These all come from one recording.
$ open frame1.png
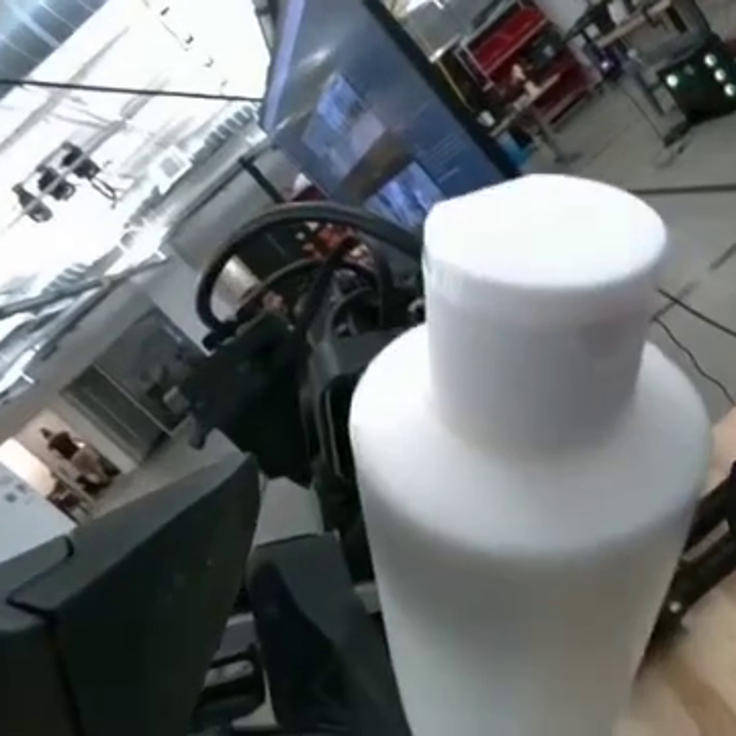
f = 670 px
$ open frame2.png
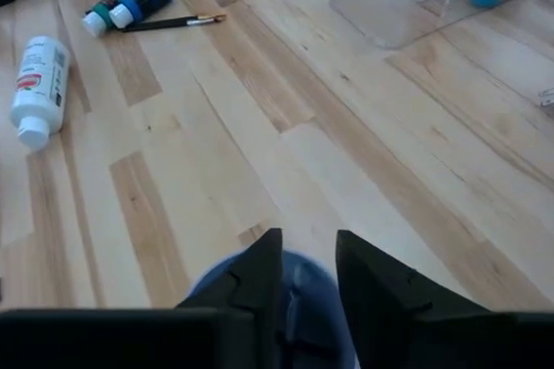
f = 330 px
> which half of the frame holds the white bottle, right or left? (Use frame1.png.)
right
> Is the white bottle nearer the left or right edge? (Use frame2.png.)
left
